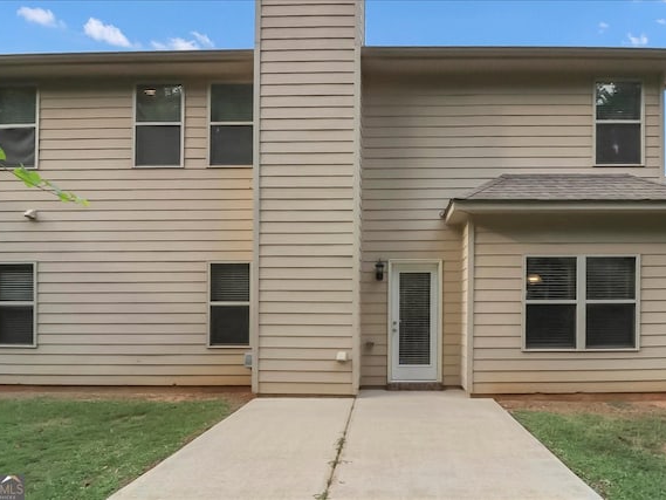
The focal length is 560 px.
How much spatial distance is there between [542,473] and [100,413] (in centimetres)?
492

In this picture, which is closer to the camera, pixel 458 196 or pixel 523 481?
pixel 523 481

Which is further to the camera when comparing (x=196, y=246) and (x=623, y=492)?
(x=196, y=246)

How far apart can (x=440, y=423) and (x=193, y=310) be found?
3980mm

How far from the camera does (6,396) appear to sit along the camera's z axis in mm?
7804

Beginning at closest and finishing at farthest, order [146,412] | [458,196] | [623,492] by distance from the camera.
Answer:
[623,492], [146,412], [458,196]

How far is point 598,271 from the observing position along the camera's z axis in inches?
286

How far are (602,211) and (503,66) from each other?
94.7 inches

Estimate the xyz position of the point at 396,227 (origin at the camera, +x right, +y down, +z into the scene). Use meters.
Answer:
(0.90, -0.32, 8.00)

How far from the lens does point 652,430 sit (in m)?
5.54

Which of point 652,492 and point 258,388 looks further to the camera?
point 258,388

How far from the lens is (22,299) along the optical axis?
8241mm

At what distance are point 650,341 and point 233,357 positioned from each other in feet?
18.2

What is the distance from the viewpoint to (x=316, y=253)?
286 inches

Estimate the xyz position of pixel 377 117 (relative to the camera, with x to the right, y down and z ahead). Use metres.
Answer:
(0.64, -1.89, 8.04)

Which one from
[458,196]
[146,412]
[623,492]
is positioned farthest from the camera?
[458,196]

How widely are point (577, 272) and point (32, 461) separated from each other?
6.38m

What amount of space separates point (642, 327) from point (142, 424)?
20.2ft

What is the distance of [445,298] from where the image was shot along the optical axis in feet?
26.0

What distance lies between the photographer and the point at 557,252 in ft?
23.8

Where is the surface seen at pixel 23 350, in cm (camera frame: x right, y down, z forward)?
(-454, 148, 817)

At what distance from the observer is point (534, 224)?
726 centimetres

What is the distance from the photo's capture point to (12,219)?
8231 millimetres
